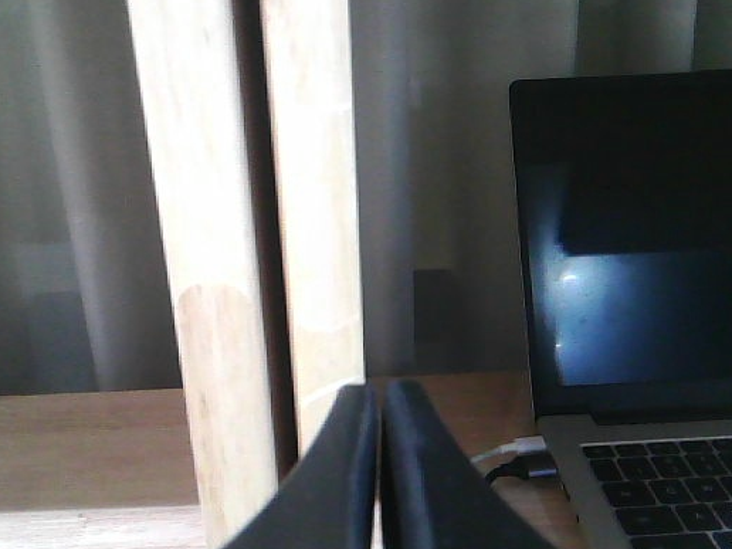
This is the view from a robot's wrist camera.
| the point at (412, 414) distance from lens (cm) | 11.4 |
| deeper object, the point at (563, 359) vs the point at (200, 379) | point at (563, 359) |
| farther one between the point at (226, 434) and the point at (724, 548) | point at (724, 548) |
